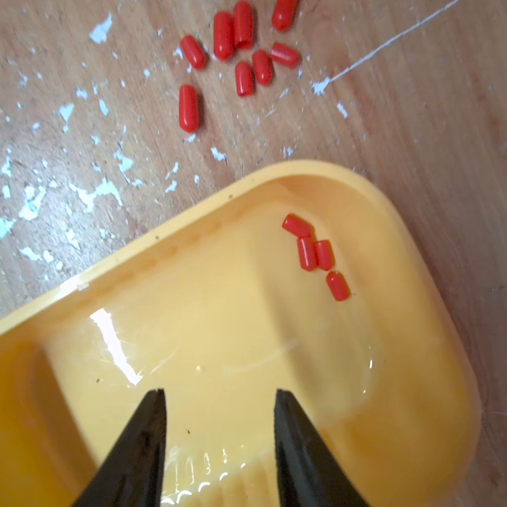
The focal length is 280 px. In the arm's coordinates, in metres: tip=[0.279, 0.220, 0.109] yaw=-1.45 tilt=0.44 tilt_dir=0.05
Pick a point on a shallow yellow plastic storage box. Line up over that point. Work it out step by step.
Shallow yellow plastic storage box: at (200, 314)
Spot straight below the gripper: (225, 326)
Error right in the image: about -0.017 m
Error up in the image: about 0.007 m
Image right, in the arm's axes = (cos(yaw), sin(yaw)) = (cos(-1.45), sin(-1.45)) = (0.121, -0.993)
Image up, in the arm's axes = (-sin(yaw), cos(yaw)) = (0.993, 0.121)
Move = error right * image right + error up * image up = -0.017 * (0.121, -0.993) + 0.007 * (0.993, 0.121) = (0.005, 0.018) m
Target = tip + move = (0.279, 0.220) + (0.005, 0.018) = (0.284, 0.238) m
Length of the move = sqrt(0.005^2 + 0.018^2) = 0.019 m
Lined up before the move (within 0.02 m)? 0.019 < 0.02, so yes
